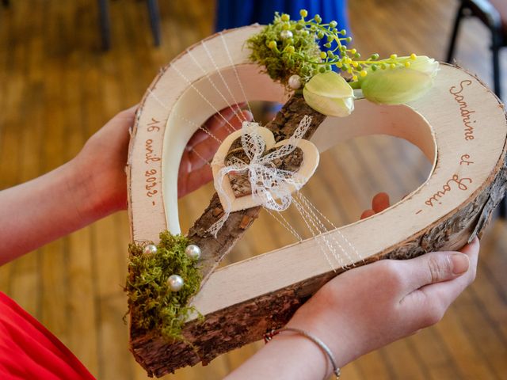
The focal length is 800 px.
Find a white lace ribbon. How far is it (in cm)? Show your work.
Position in the image: (261, 172)
Edge pixels: (210, 232), (310, 116)
Size in the image = sqrt((310 - 210)^2 + (232 - 116)^2) = 153 px
Real size: about 10.8 cm
Depth = focal length * real size / size in the image = 800 * 10.8 / 153 = 56.5 cm
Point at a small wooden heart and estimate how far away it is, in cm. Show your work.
Position in the image: (242, 180)
Edge pixels: (214, 179), (318, 151)
Size in the image = sqrt((318 - 214)^2 + (179 - 151)^2) = 108 px
Real size: about 7.6 cm
Depth = focal length * real size / size in the image = 800 * 7.6 / 108 = 56.3 cm
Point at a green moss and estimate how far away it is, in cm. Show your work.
Position in the image: (157, 288)
Edge pixels: (160, 332), (165, 231)
Size in the image = sqrt((165 - 160)^2 + (332 - 231)^2) = 101 px
Real size: about 6.5 cm
Depth = focal length * real size / size in the image = 800 * 6.5 / 101 = 51.5 cm
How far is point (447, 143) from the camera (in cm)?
57.2
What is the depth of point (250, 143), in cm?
58.4
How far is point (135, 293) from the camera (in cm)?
51.2
